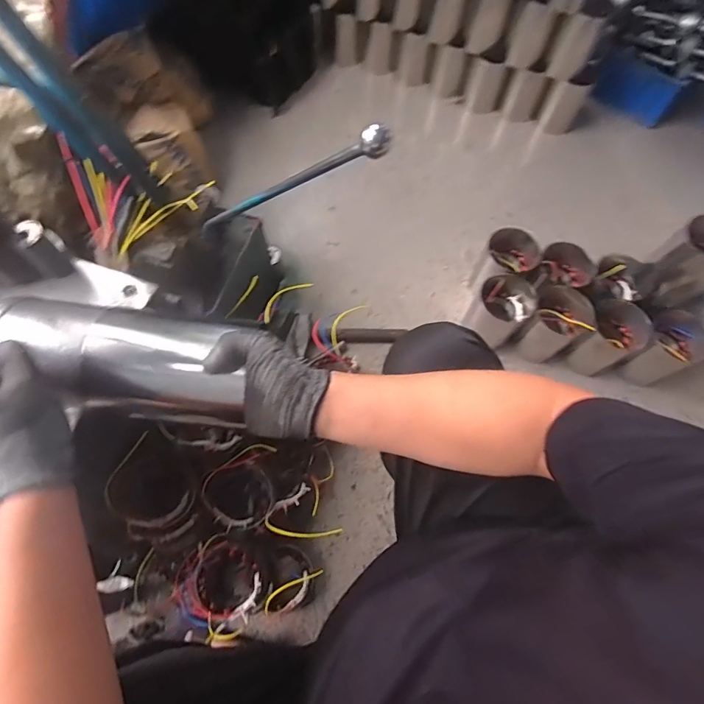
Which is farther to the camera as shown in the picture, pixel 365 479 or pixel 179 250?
pixel 365 479

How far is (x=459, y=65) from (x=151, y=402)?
1351 mm

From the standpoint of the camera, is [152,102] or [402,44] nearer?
[152,102]

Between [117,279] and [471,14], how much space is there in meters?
1.206

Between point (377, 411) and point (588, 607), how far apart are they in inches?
8.51

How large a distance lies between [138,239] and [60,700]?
591 mm

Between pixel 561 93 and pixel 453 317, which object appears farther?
pixel 561 93

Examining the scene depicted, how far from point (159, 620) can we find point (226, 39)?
1.384 metres

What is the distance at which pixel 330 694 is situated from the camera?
356 mm

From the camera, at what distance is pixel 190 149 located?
110.3cm

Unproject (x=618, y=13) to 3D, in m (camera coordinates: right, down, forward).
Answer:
(0.756, -0.961, 1.205)

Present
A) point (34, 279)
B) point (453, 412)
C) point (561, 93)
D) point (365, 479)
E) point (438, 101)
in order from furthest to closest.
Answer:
point (438, 101) > point (561, 93) > point (365, 479) > point (34, 279) > point (453, 412)

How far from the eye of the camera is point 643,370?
978 mm

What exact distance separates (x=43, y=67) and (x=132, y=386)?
38.0 centimetres

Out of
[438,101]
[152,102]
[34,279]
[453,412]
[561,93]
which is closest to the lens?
[453,412]

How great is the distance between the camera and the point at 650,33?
3.963 ft

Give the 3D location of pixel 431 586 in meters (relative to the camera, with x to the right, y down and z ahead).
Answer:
(0.068, 0.200, 0.361)

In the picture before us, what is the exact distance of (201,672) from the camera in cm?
45.9

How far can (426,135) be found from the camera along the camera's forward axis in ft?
4.557

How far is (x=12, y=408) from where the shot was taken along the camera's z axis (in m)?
0.344

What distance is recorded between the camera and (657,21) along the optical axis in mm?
1187

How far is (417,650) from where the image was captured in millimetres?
333

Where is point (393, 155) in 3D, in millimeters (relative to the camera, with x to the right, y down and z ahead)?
(142, -668, 1443)
